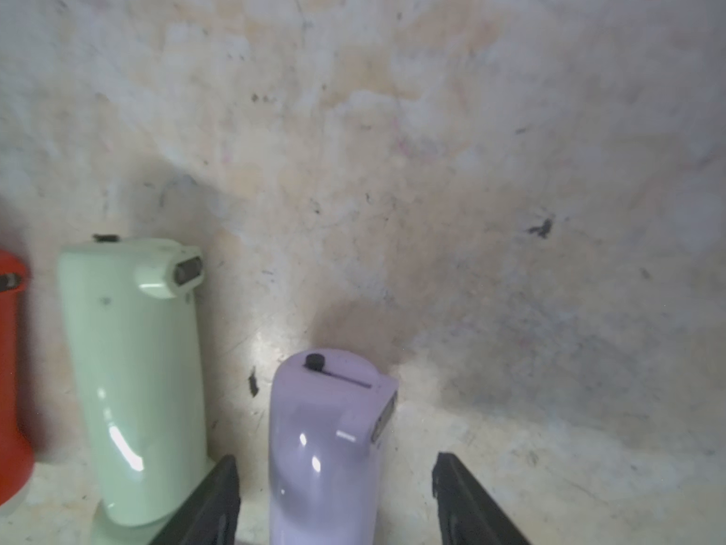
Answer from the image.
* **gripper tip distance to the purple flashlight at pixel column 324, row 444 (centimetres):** 1.6
